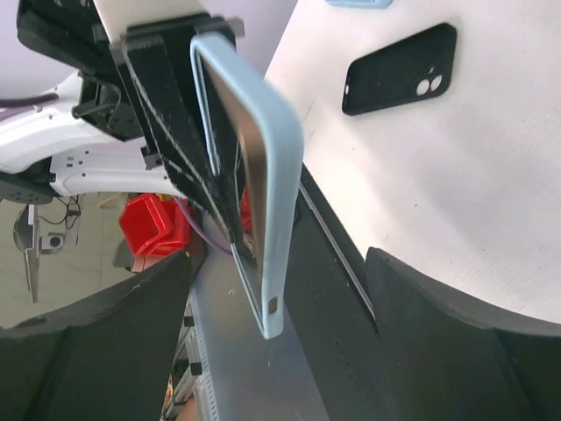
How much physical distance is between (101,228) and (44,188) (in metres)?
2.860

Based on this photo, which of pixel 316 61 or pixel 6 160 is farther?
pixel 316 61

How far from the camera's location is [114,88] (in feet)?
0.931

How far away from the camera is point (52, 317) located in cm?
7.9

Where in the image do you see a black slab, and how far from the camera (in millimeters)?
(400, 68), 393 millimeters

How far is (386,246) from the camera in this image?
38.3cm

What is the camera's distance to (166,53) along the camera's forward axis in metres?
0.184

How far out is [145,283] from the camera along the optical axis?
0.336 feet

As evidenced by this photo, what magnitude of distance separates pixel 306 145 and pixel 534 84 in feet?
1.035

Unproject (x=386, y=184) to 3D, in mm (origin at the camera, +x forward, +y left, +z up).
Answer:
(394, -121, 35)

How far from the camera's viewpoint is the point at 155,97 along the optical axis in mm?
191

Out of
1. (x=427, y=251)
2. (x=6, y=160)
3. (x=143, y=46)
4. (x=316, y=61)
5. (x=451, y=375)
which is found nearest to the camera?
(x=451, y=375)

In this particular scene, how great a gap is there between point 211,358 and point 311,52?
25.39 inches

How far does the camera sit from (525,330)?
60 mm

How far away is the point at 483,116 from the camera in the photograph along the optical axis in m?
0.308

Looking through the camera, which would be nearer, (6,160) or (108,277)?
(6,160)

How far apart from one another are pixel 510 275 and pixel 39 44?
1.299ft

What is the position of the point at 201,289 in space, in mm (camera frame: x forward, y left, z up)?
(847, 199, -185)
